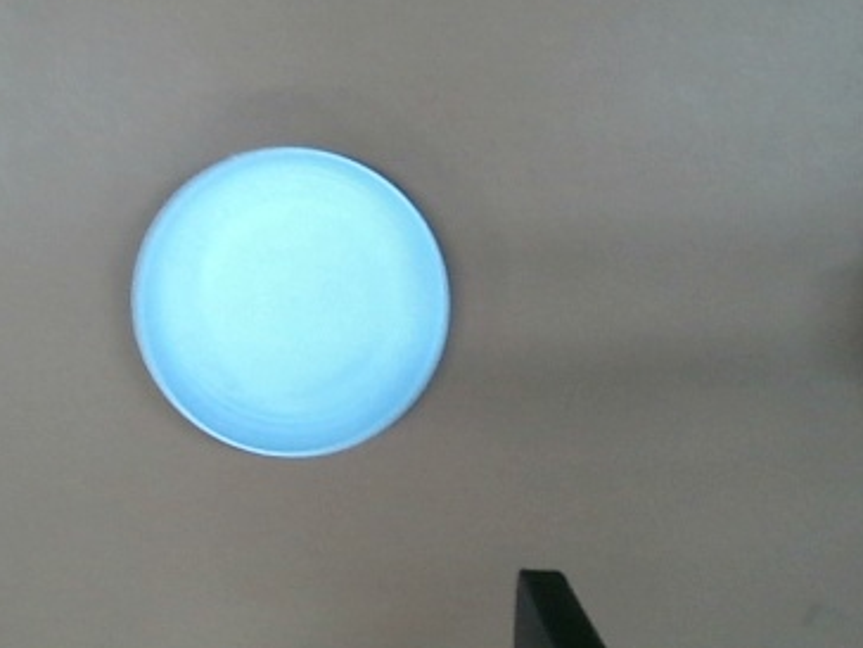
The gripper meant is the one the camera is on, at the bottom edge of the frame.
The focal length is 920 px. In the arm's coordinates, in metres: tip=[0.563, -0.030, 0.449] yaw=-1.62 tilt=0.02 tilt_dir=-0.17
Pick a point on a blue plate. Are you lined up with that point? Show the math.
Blue plate: pixel (290, 302)
Where the gripper would land: (285, 322)
Offset right in the picture ≈ 0.003 m
Offset up in the picture ≈ 0.013 m
Picture right, in the arm's axes = (cos(yaw), sin(yaw)) = (cos(-1.62), sin(-1.62)) = (-0.049, -0.999)
Picture up, in the arm's axes = (-sin(yaw), cos(yaw)) = (0.999, -0.049)
Move = offset right · picture right + offset up · picture up = 0.003 · (-0.049, -0.999) + 0.013 · (0.999, -0.049) = (0.013, -0.004) m
Target = tip + move = (0.563, -0.030) + (0.013, -0.004) = (0.576, -0.034) m
Distance to move = √(0.013² + (-0.004)²) = 0.014 m
Lined up (within 0.02 m)? 0.014 < 0.02, so yes
